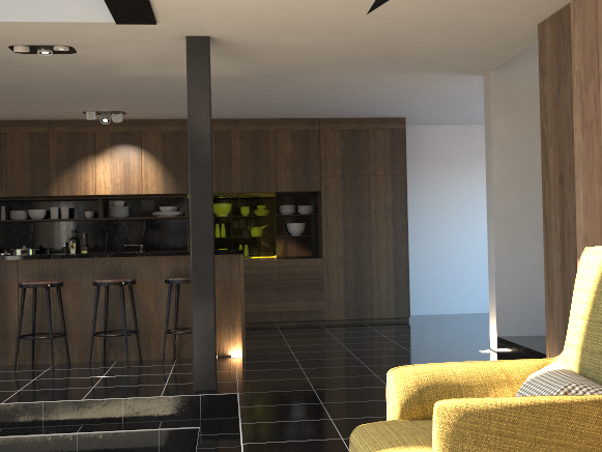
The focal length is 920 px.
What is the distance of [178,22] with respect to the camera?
6.56 m

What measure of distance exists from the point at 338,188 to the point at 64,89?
397cm

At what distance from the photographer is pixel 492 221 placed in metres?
8.77

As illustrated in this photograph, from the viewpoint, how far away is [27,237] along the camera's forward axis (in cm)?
1246

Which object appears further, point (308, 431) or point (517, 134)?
point (517, 134)

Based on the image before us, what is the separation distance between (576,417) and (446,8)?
4192mm

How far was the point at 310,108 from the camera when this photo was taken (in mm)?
11073

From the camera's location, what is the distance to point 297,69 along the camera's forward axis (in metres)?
8.50

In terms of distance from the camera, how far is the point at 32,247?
40.9 feet

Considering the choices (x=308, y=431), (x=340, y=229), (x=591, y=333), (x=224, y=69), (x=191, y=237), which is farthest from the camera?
(x=340, y=229)

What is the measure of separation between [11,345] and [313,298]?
4.27 meters

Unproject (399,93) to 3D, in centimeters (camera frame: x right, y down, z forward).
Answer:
(108, -145, 1005)

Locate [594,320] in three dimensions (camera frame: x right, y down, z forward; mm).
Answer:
(981, 317, 3035)

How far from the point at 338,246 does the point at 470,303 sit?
235cm

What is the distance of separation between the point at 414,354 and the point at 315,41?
3229mm

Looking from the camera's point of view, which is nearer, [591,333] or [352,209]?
[591,333]

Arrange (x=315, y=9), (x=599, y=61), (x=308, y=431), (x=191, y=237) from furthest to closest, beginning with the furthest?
(x=191, y=237)
(x=315, y=9)
(x=308, y=431)
(x=599, y=61)

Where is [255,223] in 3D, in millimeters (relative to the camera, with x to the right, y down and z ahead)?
(-606, -35, 12321)

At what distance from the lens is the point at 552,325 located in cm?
661

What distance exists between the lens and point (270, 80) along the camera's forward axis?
905cm

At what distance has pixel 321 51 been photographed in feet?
25.1

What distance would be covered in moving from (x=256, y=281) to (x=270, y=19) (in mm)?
5830

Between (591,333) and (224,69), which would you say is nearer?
(591,333)
